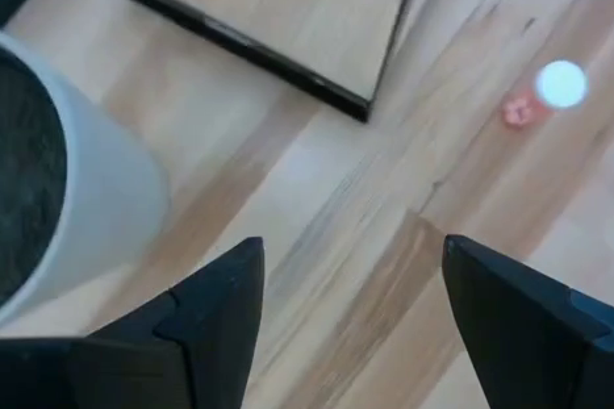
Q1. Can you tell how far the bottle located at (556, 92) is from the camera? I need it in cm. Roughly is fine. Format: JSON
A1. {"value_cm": 23}

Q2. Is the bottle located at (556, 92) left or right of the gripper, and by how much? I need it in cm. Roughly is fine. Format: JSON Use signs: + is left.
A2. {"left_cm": -12}

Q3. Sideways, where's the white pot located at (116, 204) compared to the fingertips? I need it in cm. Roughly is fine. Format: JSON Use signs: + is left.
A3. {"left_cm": 10}

